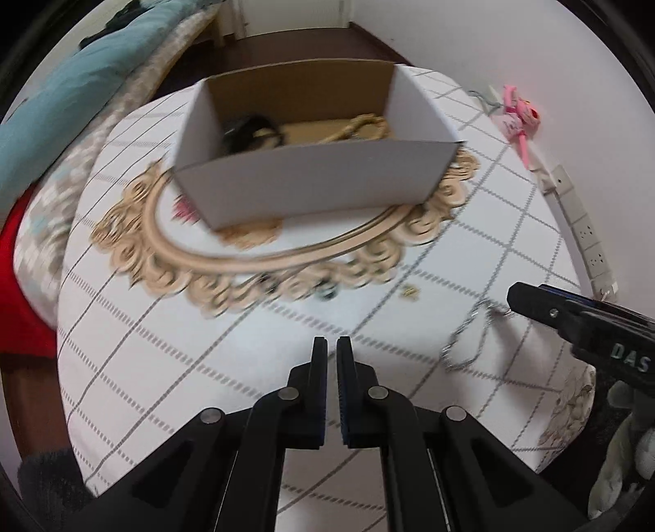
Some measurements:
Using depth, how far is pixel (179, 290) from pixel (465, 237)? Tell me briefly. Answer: Best guess: 8.8 in.
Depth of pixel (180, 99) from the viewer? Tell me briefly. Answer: Roughly 9.3 in from the viewpoint.
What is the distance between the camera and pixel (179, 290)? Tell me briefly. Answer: Estimated at 6.2 in.
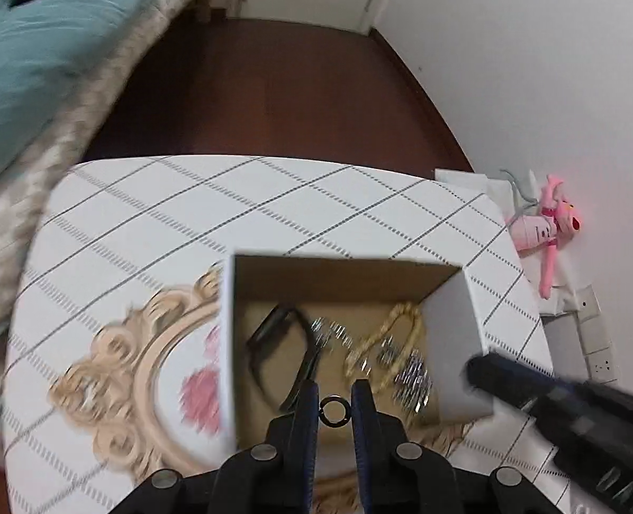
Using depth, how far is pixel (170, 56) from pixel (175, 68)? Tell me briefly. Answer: Best guess: 5.5 in.
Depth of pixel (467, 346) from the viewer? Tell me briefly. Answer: Roughly 8.5 in from the viewpoint.
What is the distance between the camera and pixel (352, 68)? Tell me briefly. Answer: Estimated at 57.2 in.
